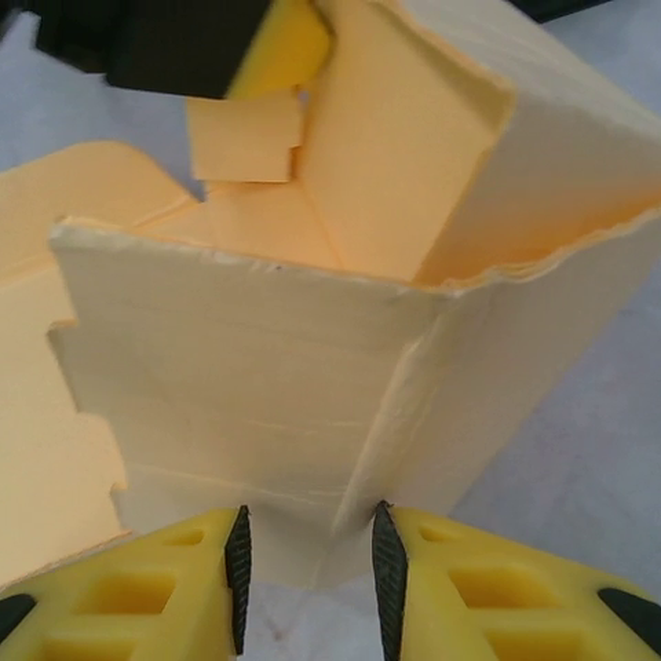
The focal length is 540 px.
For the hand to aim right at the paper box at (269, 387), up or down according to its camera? Up.
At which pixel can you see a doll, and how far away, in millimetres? Not in this picture.
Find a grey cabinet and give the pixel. Can't see any grey cabinet.
